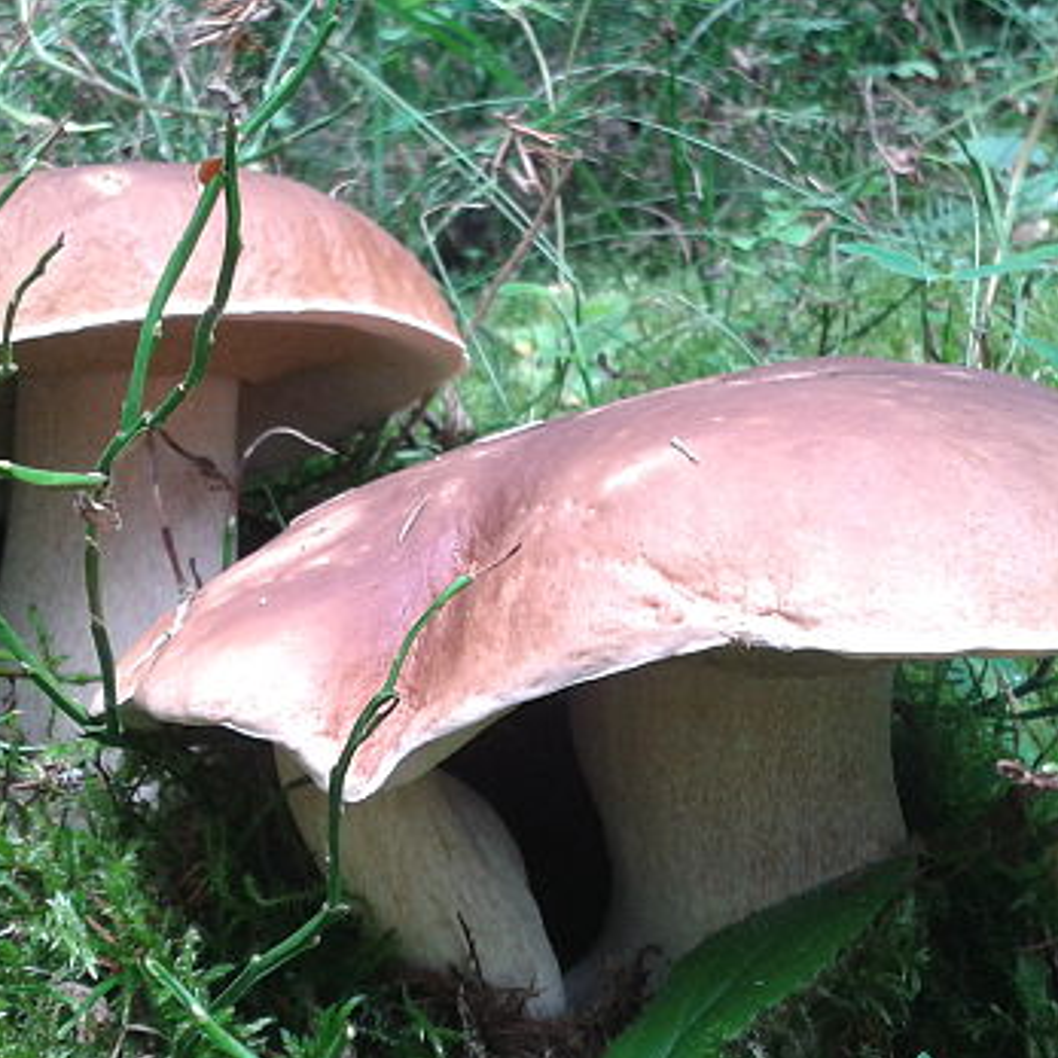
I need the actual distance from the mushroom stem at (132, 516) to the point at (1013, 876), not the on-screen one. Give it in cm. approximately 14 cm
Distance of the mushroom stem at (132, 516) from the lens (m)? approximately 0.31 m
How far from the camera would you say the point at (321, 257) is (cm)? approximately 28 cm
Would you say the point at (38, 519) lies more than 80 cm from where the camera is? nope
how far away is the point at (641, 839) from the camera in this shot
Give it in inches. approximately 10 in
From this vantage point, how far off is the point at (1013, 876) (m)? approximately 0.25 m
